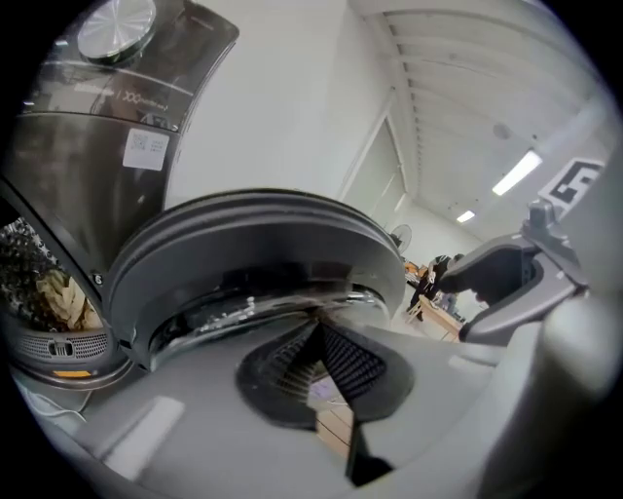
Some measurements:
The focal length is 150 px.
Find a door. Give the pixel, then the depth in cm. (253, 253), 9.8 centimetres
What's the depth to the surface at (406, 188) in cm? Around 335.5 centimetres.
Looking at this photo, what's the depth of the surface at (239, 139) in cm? Looks like 63.1 centimetres.
